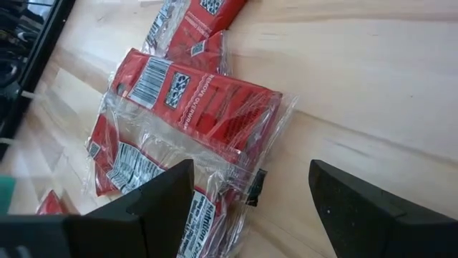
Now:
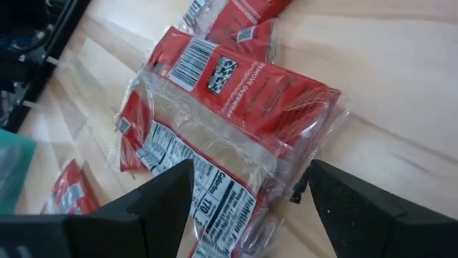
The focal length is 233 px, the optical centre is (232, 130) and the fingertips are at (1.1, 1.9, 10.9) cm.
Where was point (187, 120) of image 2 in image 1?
[149, 137]
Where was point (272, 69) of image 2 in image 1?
[220, 80]
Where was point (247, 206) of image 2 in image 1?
[208, 213]
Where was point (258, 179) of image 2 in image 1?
[215, 186]
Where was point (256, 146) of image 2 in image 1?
[211, 154]
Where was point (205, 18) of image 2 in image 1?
[163, 38]
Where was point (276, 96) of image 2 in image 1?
[224, 104]
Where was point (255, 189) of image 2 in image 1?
[213, 196]
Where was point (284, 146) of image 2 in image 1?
[235, 151]
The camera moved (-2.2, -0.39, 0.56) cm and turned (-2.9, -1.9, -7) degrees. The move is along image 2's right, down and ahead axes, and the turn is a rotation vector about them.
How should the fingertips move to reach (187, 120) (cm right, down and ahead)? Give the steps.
Match in image 1: (149, 137)
Lens distortion: small
Corrected for the turn = (149, 137) rotated by (2.9, 1.9, 7) degrees = (158, 116)
Parallax in x = 158 - 187 = -29 px
Pixels from centre = 158 - 232 = -74 px
Depth = (focal length * move right - pixels from centre * move ahead) / parallax = (233 * (-2.2) - (-74) * 0.56) / (-29) = (-512.6 - (-41.44)) / (-29) = -471.16 / (-29) = 16.2 cm
Right of the camera = (x - centre x) * depth / focal length = (187 - 232) * 16.2 / 233 = -3.1 cm
Down from the camera = (y - centre y) * depth / focal length = (120 - 130) * 16.2 / 233 = -0.7 cm
Offset = (right, down, depth) - fingertips = (-3.1, -0.7, 16.2) - (1.1, 1.9, 10.9) = (-4.2, -2.6, 5.3) cm
Between the fingers? no
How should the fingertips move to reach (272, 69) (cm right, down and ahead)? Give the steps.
Match in image 1: (220, 80)
Lens distortion: small
Corrected for the turn = (220, 80) rotated by (2.9, 1.9, 7) degrees = (235, 67)
Parallax in x = 235 - 272 = -37 px
Pixels from centre = 235 - 232 = 3 px
Depth = (focal length * move right - pixels from centre * move ahead) / parallax = (233 * (-2.2) - 3 * 0.56) / (-37) = (-512.6 - 1.68) / (-37) = -514.28 / (-37) = 13.9 cm
Right of the camera = (x - centre x) * depth / focal length = (272 - 232) * 13.9 / 233 = 2.4 cm
Down from the camera = (y - centre y) * depth / focal length = (69 - 130) * 13.9 / 233 = -3.6 cm
Offset = (right, down, depth) - fingertips = (2.4, -3.6, 13.9) - (1.1, 1.9, 10.9) = (1.3, -5.5, 3.0) cm
Between the fingers? no
